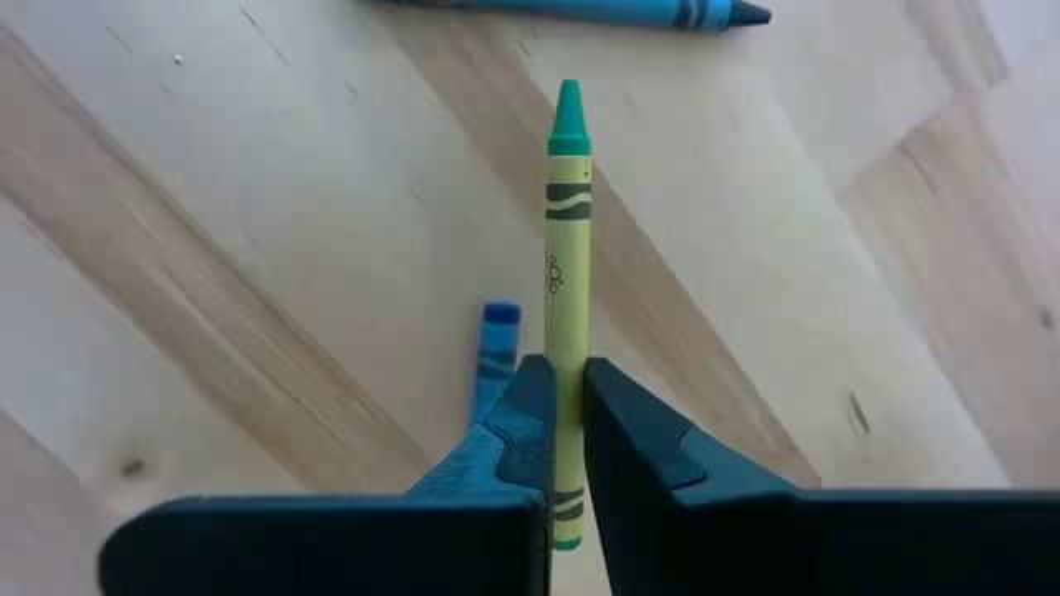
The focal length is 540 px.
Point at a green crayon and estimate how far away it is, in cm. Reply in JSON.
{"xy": [565, 249], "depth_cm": 9.8}
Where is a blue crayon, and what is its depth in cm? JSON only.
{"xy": [496, 346], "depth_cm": 12.2}
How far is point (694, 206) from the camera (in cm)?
12.8
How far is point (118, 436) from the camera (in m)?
0.117
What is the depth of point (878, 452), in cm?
14.3
